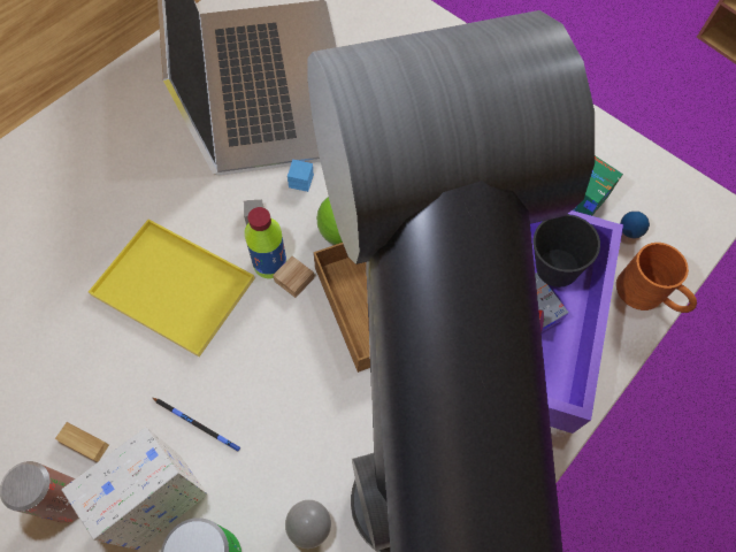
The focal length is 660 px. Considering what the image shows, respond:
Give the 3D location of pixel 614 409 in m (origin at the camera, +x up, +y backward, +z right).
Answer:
(-0.361, -1.768, 0.664)

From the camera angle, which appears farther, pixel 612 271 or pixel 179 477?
pixel 612 271

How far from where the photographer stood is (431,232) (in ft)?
0.93

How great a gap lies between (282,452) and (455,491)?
0.64 m

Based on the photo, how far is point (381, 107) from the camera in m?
0.27

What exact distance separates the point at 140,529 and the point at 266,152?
592 mm

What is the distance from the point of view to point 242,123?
42.97 inches

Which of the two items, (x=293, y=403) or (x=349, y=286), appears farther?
(x=349, y=286)

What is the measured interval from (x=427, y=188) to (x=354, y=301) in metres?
0.69

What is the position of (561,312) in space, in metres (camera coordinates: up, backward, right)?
(-0.052, -0.937, 0.277)

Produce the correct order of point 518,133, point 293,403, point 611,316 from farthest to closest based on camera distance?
point 611,316 > point 293,403 > point 518,133

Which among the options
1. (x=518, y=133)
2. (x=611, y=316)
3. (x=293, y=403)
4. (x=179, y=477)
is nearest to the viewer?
(x=518, y=133)

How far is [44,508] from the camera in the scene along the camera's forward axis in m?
0.73

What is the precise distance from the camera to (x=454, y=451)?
0.894 feet

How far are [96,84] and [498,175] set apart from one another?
3.415 feet

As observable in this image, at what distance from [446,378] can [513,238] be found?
0.07 meters

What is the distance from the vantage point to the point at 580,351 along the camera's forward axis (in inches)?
36.68

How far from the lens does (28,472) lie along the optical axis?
72.4 cm

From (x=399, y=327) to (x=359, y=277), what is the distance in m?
0.70

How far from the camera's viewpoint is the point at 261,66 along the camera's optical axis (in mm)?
1147

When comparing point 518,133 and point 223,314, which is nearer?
point 518,133

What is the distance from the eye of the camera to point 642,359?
94.4 centimetres

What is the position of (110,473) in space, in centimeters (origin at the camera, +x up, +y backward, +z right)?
(-20.9, -69.6, -27.2)
